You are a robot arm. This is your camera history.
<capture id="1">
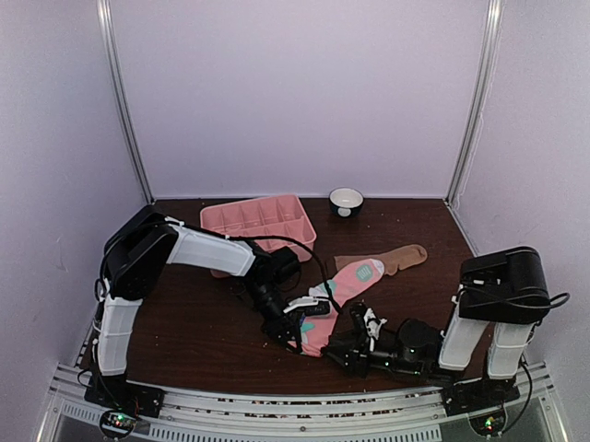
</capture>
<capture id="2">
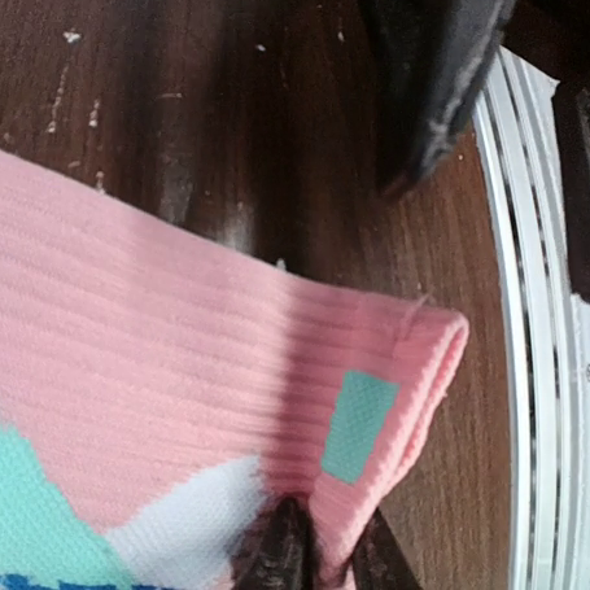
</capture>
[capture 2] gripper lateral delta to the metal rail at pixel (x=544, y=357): 0.102 m right.
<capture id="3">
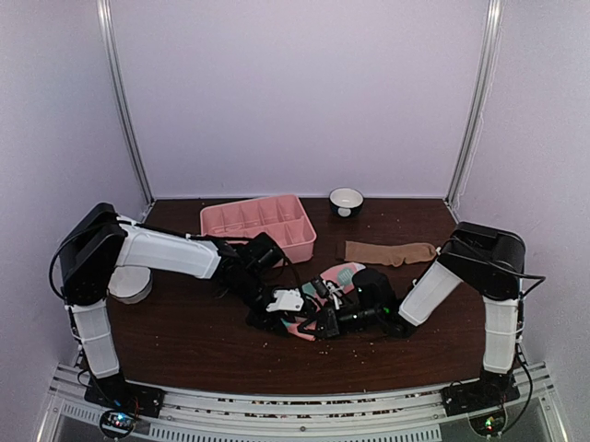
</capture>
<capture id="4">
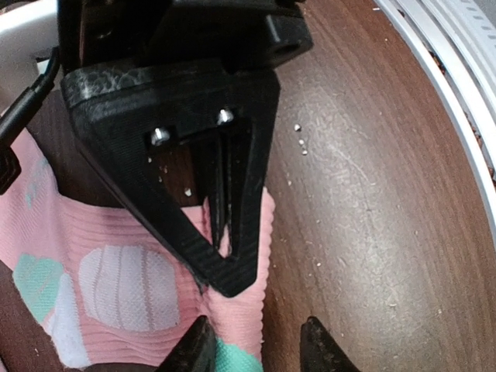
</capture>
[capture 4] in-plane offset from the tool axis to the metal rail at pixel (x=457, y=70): 0.145 m right; 0.113 m up.
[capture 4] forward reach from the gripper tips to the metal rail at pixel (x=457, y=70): 0.099 m.
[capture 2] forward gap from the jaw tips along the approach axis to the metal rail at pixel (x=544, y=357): 0.093 m.
